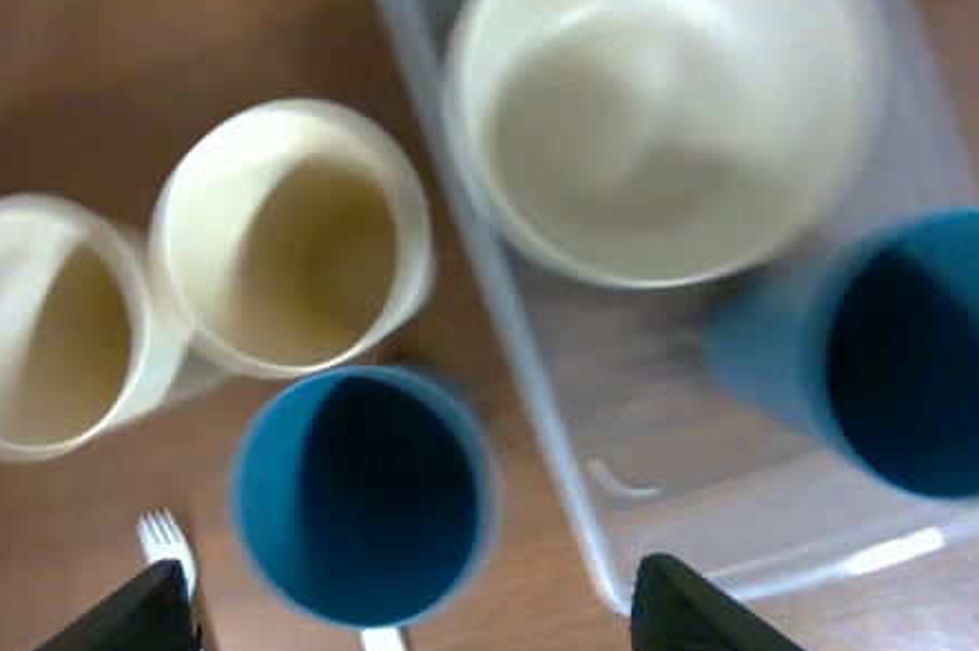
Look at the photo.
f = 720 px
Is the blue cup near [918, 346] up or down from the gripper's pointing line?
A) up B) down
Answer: B
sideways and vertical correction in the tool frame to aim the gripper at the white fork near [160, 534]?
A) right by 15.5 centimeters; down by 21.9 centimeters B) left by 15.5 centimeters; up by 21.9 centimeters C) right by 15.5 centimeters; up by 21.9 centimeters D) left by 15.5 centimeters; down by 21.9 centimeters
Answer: D
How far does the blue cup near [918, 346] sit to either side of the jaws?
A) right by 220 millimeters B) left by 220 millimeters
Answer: A
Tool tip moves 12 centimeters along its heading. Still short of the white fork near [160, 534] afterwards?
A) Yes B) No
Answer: A
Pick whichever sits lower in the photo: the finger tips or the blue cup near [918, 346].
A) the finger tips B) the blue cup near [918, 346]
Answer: A
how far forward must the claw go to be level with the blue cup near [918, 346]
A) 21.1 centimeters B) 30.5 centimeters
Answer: A
